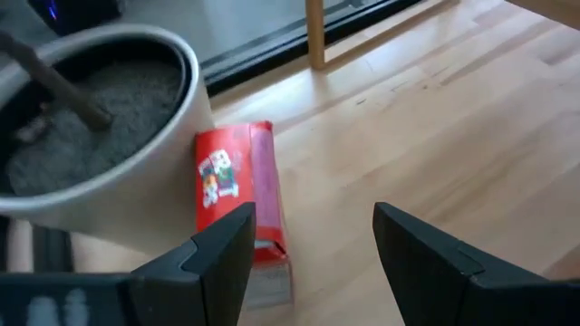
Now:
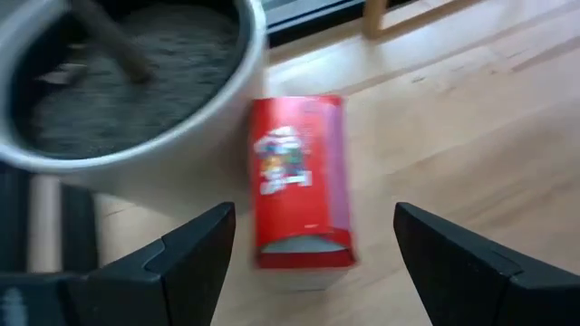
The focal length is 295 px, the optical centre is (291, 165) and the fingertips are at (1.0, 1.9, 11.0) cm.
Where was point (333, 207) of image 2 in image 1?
[261, 210]
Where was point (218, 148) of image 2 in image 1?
[170, 178]
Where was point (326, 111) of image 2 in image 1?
[255, 134]
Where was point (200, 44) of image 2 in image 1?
[150, 92]
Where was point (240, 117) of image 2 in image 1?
[186, 148]
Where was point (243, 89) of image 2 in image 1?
[184, 123]
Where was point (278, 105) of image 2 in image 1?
[215, 134]
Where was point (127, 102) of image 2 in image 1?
[89, 148]
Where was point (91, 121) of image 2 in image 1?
[58, 167]
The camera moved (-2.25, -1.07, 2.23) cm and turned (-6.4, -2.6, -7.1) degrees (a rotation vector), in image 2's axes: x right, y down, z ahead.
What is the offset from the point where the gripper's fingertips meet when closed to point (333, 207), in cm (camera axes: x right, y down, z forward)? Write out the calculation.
Match in image 1: (261, 210)
Lens distortion: small
Corrected for the turn = (261, 210) rotated by (6.4, 2.6, 7.1) degrees = (271, 174)
Shift in x = 271 - 333 = -62 px
Pixels from centre = 271 - 291 = -20 px
Depth = (focal length × move right - pixels from centre × move ahead) / shift = (295 × (-2.25) - (-20) × 2.23) / (-62) = (-663.75 - (-44.6)) / (-62) = -619.15 / (-62) = 10.0 cm
Right of the camera = (x - centre x) × depth / focal length = (333 - 291) × 10.0 / 295 = 1.4 cm
Down from the camera = (y - centre y) × depth / focal length = (207 - 165) × 10.0 / 295 = 1.4 cm
From the fingertips = (right, down, depth) - fingertips = (1.4, 1.4, 10.0) - (1.0, 1.9, 11.0) = (0.4, -0.5, -1.0) cm
Between the fingers? yes
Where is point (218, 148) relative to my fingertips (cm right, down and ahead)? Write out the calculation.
Match in image 1: (170, 178)
Lens distortion: small
Corrected for the turn = (170, 178) rotated by (6.4, 2.6, 7.1) degrees = (186, 131)
Shift in x = 186 - 218 = -32 px
Pixels from centre = 186 - 291 = -105 px
Depth = (focal length × move right - pixels from centre × move ahead) / shift = (295 × (-2.25) - (-105) × 2.23) / (-32) = (-663.75 - (-234.15)) / (-32) = -429.6 / (-32) = 13.4 cm
Right of the camera = (x - centre x) × depth / focal length = (218 - 291) × 13.4 / 295 = -3.3 cm
Down from the camera = (y - centre y) × depth / focal length = (148 - 165) × 13.4 / 295 = -0.8 cm
From the fingertips = (right, down, depth) - fingertips = (-3.3, -0.8, 13.4) - (1.0, 1.9, 11.0) = (-4.3, -2.7, 2.4) cm
Between the fingers? no
